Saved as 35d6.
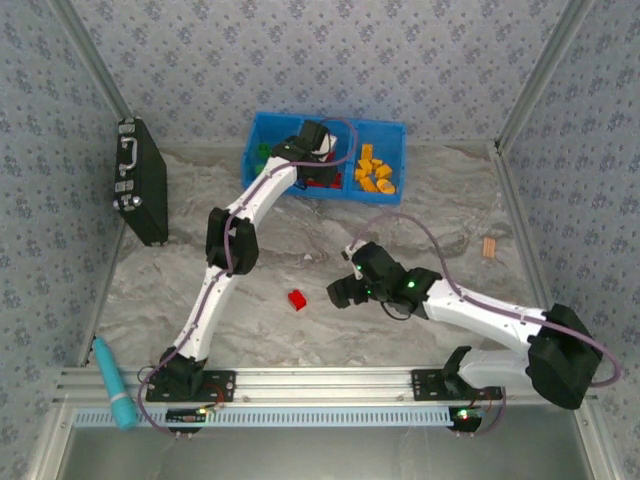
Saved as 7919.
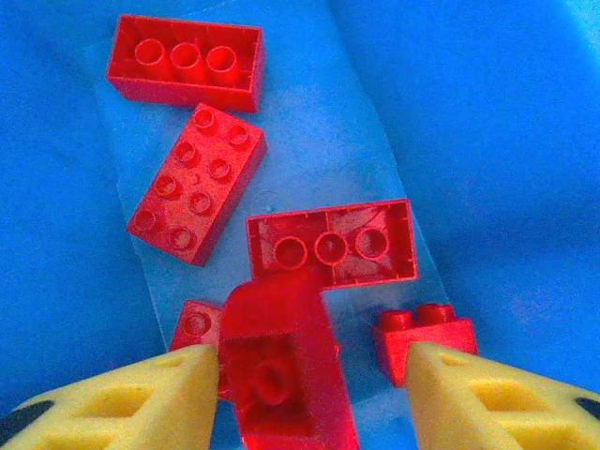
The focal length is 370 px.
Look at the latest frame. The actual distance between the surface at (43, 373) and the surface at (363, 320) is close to 11.4 centimeters.
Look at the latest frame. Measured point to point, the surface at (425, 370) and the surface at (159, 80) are 15.5 centimeters apart.
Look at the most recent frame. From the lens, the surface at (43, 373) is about 9.2 centimeters away.
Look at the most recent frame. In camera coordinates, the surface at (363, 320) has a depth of 15.9 centimeters.
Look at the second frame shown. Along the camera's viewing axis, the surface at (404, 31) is 12.7 centimeters out.
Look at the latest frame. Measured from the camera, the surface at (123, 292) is 14.1 centimeters away.
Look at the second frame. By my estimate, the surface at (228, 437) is 15.1 centimeters from the camera.
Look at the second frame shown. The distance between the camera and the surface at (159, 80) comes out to 16.2 centimeters.
